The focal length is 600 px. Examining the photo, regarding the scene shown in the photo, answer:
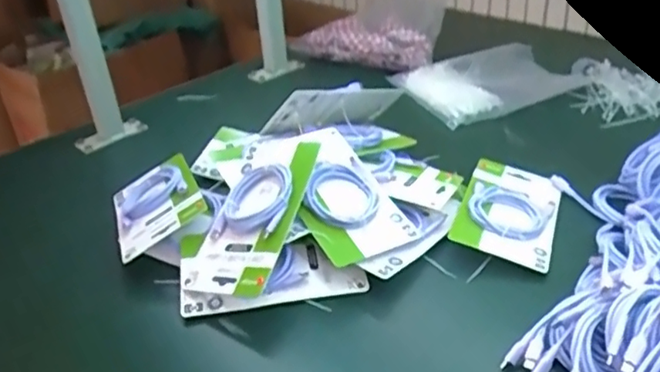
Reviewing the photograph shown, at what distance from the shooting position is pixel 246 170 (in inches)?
24.80

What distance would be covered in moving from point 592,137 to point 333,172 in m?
0.40

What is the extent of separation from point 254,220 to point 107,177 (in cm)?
48.0

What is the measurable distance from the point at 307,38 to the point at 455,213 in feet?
1.61

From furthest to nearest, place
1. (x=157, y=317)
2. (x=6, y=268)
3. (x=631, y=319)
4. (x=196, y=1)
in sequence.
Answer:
(x=196, y=1) → (x=6, y=268) → (x=157, y=317) → (x=631, y=319)

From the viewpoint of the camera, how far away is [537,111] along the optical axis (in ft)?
2.79

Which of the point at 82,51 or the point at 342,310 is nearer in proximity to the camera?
the point at 342,310

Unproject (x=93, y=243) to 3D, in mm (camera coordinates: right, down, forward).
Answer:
(-435, 106, 1112)

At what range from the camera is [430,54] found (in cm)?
94.8

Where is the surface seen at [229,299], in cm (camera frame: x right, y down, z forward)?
(-9.4, 10.5, 56.2)

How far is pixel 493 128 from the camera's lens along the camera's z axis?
825 millimetres

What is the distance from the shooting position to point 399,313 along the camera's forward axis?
59.6 centimetres

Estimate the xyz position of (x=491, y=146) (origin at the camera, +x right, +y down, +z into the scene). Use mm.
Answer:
(214, -53, 800)

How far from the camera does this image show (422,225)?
61.7 centimetres

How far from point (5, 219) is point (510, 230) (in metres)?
0.83

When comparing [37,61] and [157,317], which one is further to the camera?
[37,61]

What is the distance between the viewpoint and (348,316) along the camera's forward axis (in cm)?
58.3

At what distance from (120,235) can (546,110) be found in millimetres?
588

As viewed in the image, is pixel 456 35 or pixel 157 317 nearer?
pixel 157 317

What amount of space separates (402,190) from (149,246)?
0.882ft

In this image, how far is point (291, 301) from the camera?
0.57 m

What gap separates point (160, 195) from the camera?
0.66m

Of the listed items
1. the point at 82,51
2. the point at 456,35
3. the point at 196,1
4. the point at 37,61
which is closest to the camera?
the point at 82,51
